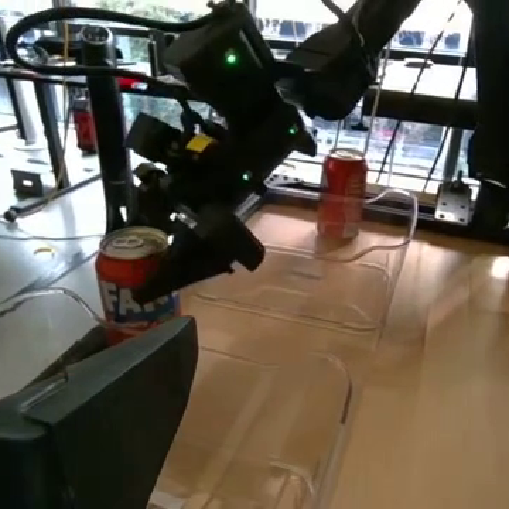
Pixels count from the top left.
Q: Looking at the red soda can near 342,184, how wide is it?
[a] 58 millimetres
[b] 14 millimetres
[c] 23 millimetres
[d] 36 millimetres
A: a
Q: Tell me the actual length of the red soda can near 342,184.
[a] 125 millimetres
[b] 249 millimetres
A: a
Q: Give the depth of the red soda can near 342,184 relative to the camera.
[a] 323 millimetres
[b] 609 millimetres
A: b
